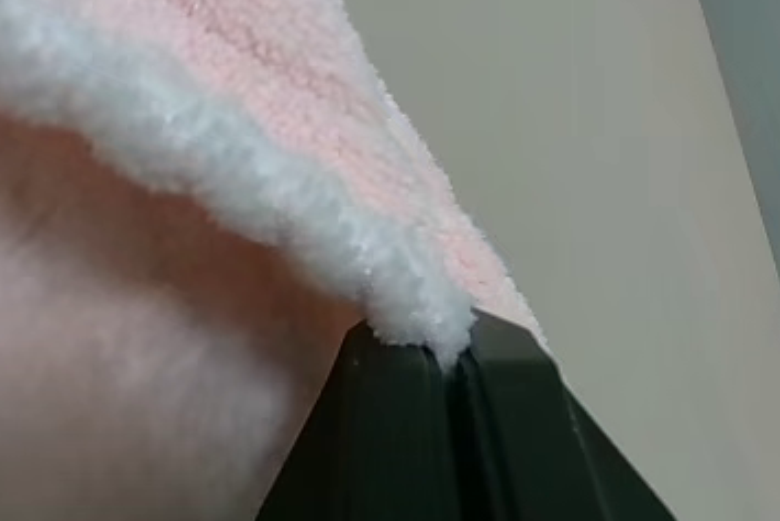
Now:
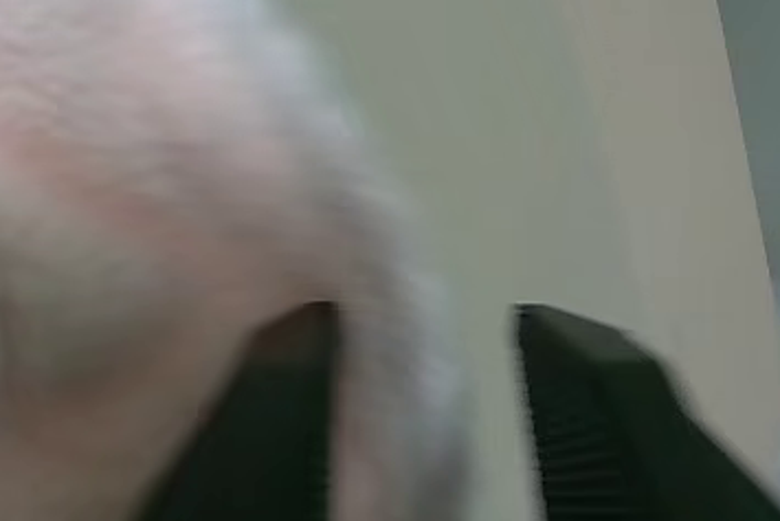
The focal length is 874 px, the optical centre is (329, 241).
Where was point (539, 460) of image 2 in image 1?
on the gripper
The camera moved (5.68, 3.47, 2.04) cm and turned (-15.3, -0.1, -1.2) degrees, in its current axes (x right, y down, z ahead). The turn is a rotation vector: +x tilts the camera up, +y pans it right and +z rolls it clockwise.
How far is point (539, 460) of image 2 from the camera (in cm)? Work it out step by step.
In image 1: it moves with the camera, so can't triangulate
Estimated depth ≈ 9.0 cm
